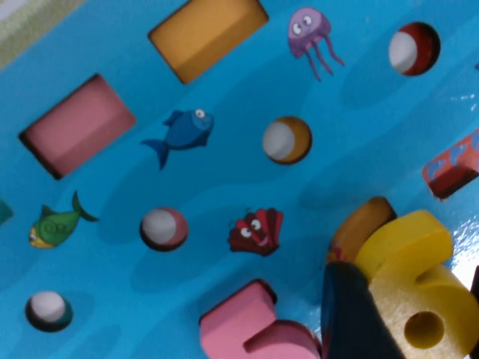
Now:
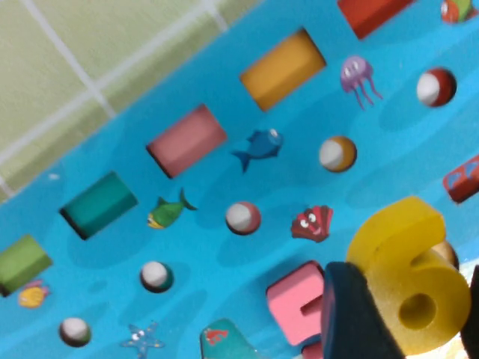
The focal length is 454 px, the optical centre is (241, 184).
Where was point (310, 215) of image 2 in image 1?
[254, 222]
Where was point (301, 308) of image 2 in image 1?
[245, 343]
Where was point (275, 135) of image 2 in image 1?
[203, 117]
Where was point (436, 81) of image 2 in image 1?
[413, 40]
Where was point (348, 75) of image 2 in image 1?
[298, 33]
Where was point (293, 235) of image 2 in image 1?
[232, 249]
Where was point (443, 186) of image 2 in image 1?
[423, 178]
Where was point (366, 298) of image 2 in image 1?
on the gripper
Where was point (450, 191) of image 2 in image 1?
[431, 183]
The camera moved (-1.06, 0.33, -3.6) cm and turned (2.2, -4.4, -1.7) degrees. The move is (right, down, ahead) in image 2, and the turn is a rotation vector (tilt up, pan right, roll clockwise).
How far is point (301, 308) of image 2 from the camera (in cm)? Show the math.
Match in image 1: (245, 343)
Lens distortion: small
Corrected for the turn = (245, 343) rotated by (-2.2, 4.4, 1.7) degrees = (275, 364)
Parallax in y = 364 - 308 = 56 px
Pixels from centre = 364 - 184 = 180 px
Depth = (focal length * move down - pixels from centre * move ahead) / parallax = (454 * 0.33 - 180 * (-3.6)) / 56 = (149.82 - (-648)) / 56 = 797.82 / 56 = 14.2 cm
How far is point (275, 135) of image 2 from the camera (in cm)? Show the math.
Match in image 1: (203, 117)
Lens distortion: small
Corrected for the turn = (203, 117) rotated by (-2.2, 4.4, 1.7) degrees = (240, 134)
Parallax in x = 240 - 275 = -35 px
Pixels from centre = 240 - 241 = -1 px
Depth = (focal length * move right - pixels from centre * move ahead) / parallax = (454 * (-1.06) - (-1) * (-3.6)) / (-35) = (-481.24 - 3.6) / (-35) = -484.84 / (-35) = 13.9 cm
